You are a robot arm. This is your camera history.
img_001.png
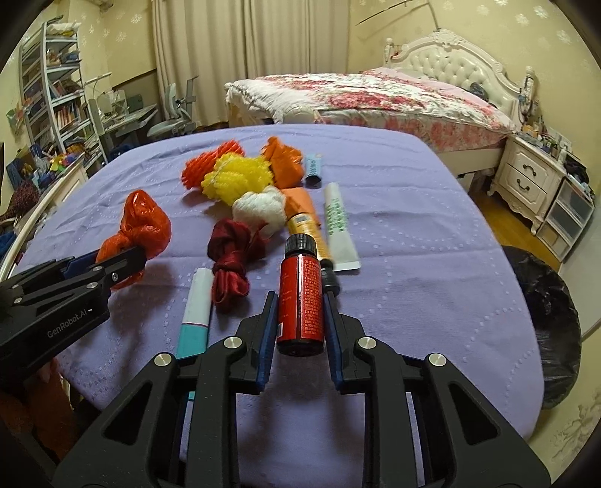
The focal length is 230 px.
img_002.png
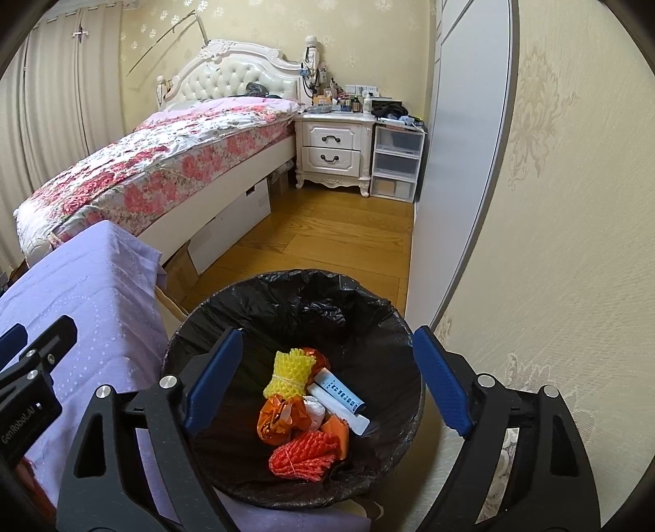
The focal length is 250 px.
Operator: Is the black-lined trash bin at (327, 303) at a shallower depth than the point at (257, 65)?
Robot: yep
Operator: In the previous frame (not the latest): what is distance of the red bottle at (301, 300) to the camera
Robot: around 10.7cm
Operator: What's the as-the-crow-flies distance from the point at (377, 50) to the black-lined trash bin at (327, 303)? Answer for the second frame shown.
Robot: around 196.6cm
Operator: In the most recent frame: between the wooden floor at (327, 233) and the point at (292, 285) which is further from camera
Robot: the wooden floor at (327, 233)
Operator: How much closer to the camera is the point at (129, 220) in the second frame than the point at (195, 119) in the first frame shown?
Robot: 173.5cm
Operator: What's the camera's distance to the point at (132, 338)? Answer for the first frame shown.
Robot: around 12.9cm
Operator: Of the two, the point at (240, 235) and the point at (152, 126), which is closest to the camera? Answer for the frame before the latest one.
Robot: the point at (240, 235)
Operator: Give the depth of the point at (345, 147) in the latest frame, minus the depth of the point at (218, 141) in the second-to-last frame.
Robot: 112.4cm
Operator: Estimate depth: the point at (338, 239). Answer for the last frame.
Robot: around 133.7cm
